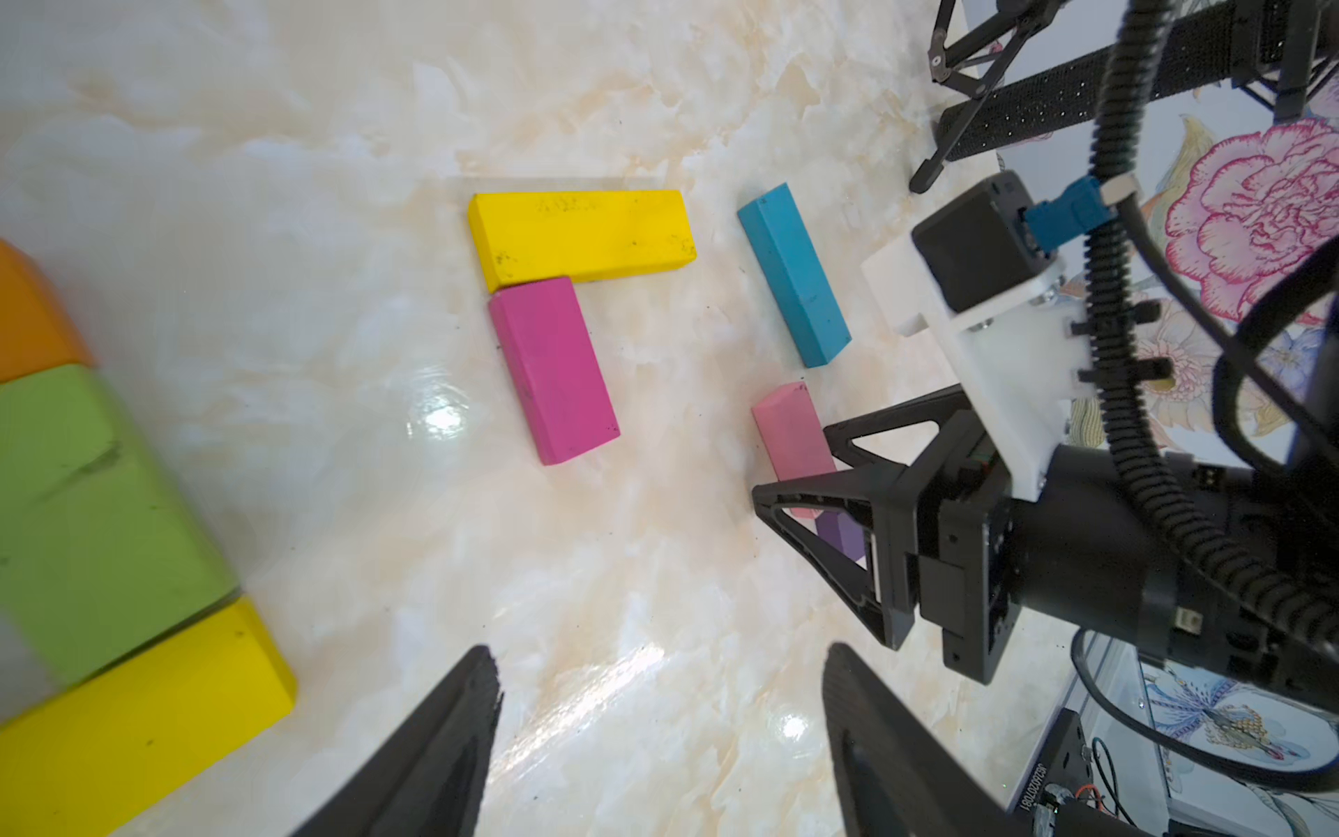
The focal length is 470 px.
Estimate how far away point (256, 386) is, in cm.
13.2
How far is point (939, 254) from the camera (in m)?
0.136
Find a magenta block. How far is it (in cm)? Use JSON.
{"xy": [554, 370], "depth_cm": 16.6}
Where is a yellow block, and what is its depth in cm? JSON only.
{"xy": [579, 230], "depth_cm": 17.6}
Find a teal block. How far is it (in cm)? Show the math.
Location: (793, 275)
Edges: (760, 196), (831, 360)
Size in the image = sqrt((831 - 760)^2 + (360 - 196)^2) = 179 px
Physical size: about 8.8 cm
Distance = focal length * physical size / size in the image = 470 * 8.8 / 179 = 23.1 cm
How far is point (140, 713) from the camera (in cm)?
10.5
